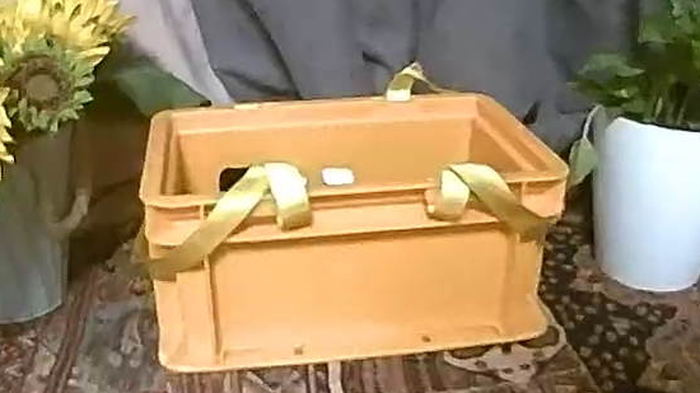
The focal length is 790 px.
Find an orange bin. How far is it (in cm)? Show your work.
Location: (409, 242)
Endpoints: (145, 243), (559, 213)
Span in the image = √((559 - 145)² + (243 - 213)²) = 415 px
Physical span ≈ 28.3 cm
Distance from the camera = focal length × physical span / span in the image = 790 × 28.3 / 415 = 53.9 cm
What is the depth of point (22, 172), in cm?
56.3
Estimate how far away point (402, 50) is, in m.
0.72
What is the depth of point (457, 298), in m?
0.55
